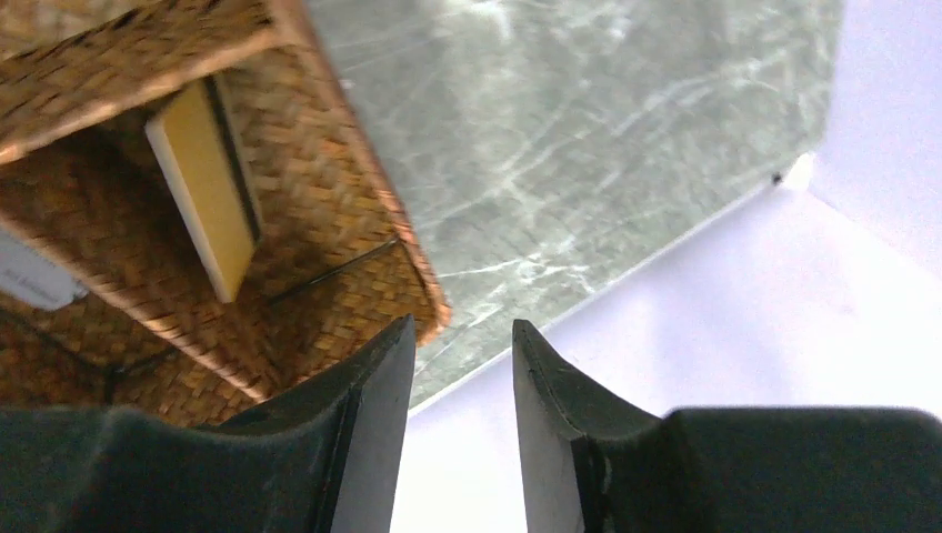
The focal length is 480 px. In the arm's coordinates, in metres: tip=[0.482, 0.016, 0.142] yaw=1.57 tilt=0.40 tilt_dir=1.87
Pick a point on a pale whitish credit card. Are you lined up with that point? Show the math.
Pale whitish credit card: at (37, 282)
Spot straight below the gripper: (413, 223)
Offset right in the picture ≈ -0.163 m
Offset up in the picture ≈ -0.040 m
Picture right, in the arm's axes = (cos(yaw), sin(yaw)) = (cos(1.57), sin(1.57)) = (0.001, 1.000)
Picture up, in the arm's axes = (-sin(yaw), cos(yaw)) = (-1.000, 0.001)
Move = offset right × picture right + offset up × picture up = -0.163 × (0.001, 1.000) + (-0.040) × (-1.000, 0.001) = (0.040, -0.163) m
New position = tip + move = (0.482, 0.016) + (0.040, -0.163) = (0.522, -0.147) m
Distance to move = √(0.040² + (-0.163)²) = 0.168 m
Lined up (within 0.02 m)? 0.168 ≥ 0.02, so no
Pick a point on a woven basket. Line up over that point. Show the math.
Woven basket: at (148, 347)
Spot straight below the gripper: (413, 223)
Offset right in the picture ≈ -0.143 m
Offset up in the picture ≈ -0.101 m
Picture right, in the arm's axes = (cos(yaw), sin(yaw)) = (cos(1.57), sin(1.57)) = (0.001, 1.000)
Picture up, in the arm's axes = (-sin(yaw), cos(yaw)) = (-1.000, 0.001)
Move = offset right × picture right + offset up × picture up = -0.143 × (0.001, 1.000) + (-0.101) × (-1.000, 0.001) = (0.101, -0.143) m
New position = tip + move = (0.482, 0.016) + (0.101, -0.143) = (0.583, -0.127) m
Distance to move = √(0.101² + (-0.143)²) = 0.175 m
Lined up already (within 0.02 m)? 0.175 ≥ 0.02, so no
